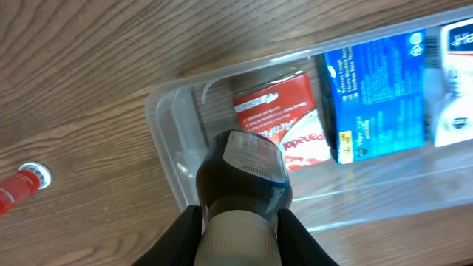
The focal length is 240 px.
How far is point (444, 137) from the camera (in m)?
0.209
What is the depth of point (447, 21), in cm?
18.1
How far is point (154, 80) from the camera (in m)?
0.240
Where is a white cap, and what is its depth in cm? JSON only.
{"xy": [239, 243], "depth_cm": 7.1}
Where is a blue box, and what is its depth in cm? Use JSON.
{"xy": [370, 71], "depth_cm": 20.1}
